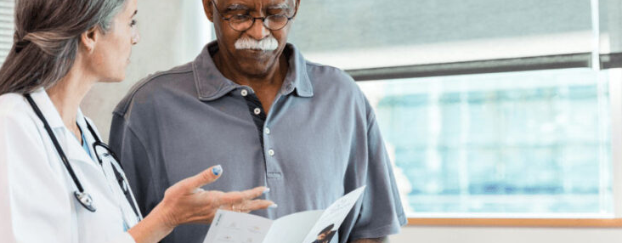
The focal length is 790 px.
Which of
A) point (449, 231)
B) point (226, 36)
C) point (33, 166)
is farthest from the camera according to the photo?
point (449, 231)

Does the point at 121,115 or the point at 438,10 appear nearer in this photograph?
the point at 121,115

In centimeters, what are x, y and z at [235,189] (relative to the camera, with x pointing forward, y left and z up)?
(174, 17, -15)

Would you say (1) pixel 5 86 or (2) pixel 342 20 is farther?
(2) pixel 342 20

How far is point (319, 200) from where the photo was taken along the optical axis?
180 cm

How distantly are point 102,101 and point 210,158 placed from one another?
159cm

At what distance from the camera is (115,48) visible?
1.41 m

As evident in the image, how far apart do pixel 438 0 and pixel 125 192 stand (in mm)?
1946

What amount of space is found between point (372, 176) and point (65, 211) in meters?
0.91

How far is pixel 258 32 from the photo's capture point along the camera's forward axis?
1.73 meters

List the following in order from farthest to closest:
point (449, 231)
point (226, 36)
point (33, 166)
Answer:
point (449, 231) > point (226, 36) > point (33, 166)

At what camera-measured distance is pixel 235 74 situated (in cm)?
183

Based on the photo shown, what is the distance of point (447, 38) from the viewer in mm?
3126

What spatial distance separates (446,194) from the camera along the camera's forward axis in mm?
3219

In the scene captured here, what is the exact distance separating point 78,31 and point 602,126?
2239mm

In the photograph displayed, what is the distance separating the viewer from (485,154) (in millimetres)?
3156

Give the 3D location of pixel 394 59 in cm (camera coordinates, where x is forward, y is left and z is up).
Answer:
(322, -34, 25)

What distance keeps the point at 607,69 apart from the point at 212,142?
1736 mm

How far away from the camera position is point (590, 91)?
301cm

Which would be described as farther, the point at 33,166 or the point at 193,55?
the point at 193,55

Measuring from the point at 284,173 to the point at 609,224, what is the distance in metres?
1.50

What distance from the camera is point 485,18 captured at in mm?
3063

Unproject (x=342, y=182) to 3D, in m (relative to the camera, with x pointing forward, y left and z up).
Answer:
(1.89, -0.08, -0.14)
